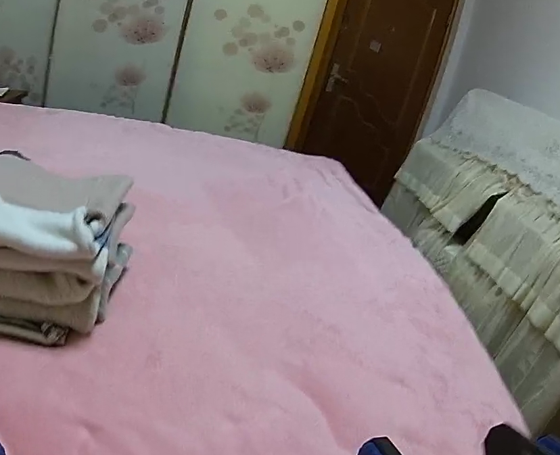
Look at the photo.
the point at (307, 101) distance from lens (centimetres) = 236
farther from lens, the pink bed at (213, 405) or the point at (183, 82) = point at (183, 82)
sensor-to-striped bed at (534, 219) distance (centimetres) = Not in view
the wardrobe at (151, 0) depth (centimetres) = 197
